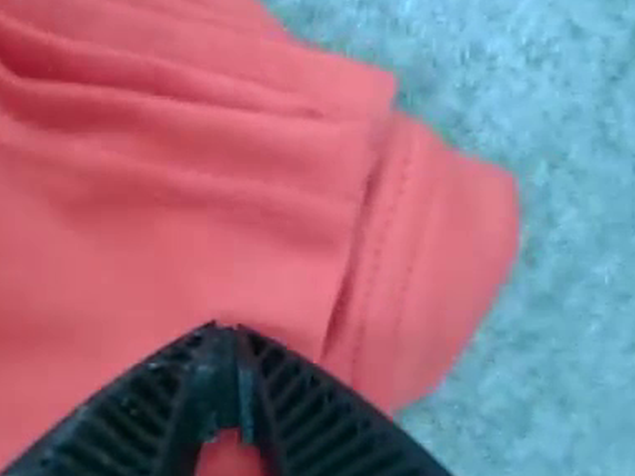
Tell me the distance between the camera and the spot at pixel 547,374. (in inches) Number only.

6.9

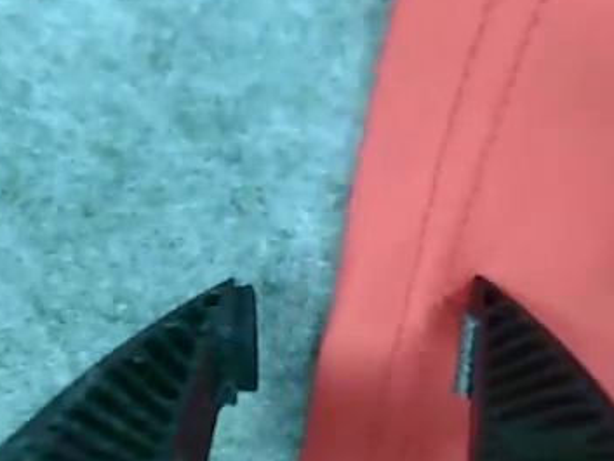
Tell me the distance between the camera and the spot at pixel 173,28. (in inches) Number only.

4.3

